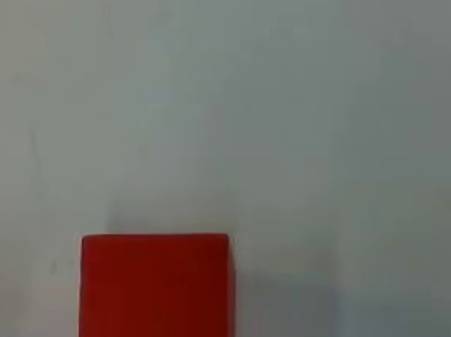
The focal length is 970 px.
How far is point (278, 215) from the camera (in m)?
0.362
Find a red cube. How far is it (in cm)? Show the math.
Position in the image: (153, 312)
Opposite edges: (79, 313), (235, 313)
Size in pixels = 235 − 79 = 156 px
Actual size ≈ 4.9 cm
Depth = focal length × actual size / size in pixels = 970 × 4.9 / 156 = 30.5 cm
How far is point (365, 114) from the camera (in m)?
0.369
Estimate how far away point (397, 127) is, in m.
0.368
